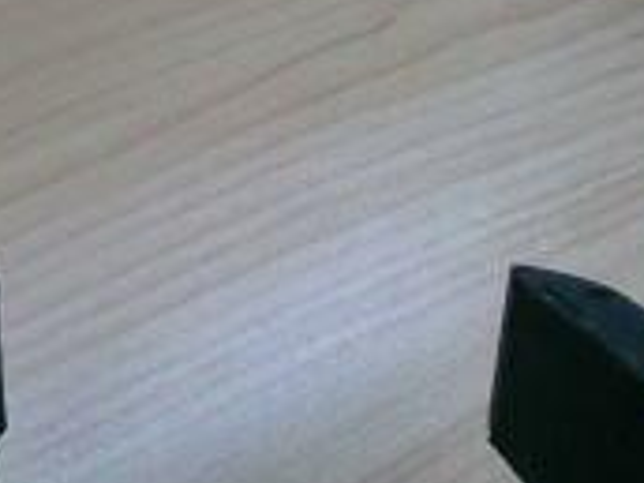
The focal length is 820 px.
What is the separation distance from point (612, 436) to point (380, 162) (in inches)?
4.78

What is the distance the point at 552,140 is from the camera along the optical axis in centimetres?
21.0

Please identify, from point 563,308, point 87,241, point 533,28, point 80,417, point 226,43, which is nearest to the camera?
point 563,308

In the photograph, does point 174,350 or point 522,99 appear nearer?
point 174,350

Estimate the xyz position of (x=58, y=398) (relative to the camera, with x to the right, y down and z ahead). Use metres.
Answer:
(-0.049, 0.029, 0.146)

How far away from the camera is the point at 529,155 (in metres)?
0.205

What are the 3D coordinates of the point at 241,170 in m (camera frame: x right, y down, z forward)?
(-0.019, -0.016, 0.189)

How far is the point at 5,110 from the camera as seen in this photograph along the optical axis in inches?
7.42

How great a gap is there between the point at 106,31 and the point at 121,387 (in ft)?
0.348

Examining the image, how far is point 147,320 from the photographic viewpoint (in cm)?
15.9

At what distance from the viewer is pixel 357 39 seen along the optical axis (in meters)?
0.224

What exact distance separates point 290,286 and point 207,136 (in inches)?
1.82

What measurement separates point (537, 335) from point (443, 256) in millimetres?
88

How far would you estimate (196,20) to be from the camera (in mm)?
220

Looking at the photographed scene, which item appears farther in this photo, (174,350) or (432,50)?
(432,50)

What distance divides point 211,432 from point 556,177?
0.104m

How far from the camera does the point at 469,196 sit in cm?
19.4

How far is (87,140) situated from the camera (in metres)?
0.186

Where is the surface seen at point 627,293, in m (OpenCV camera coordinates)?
(0.062, 0.011, 0.184)

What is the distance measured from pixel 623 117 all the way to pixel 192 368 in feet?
0.425

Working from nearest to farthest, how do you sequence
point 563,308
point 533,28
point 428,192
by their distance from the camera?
point 563,308
point 428,192
point 533,28

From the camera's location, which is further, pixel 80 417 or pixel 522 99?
pixel 522 99

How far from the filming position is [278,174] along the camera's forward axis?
0.190m
